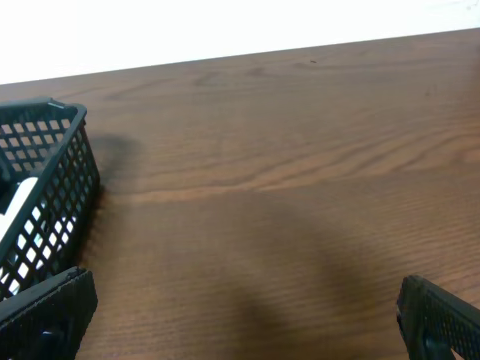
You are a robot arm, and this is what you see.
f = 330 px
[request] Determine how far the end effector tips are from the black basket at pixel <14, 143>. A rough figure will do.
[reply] 34 centimeters
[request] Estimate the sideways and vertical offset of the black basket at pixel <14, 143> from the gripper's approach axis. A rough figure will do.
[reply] left: 24 centimeters, then down: 3 centimeters
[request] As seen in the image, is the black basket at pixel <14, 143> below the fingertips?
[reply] no
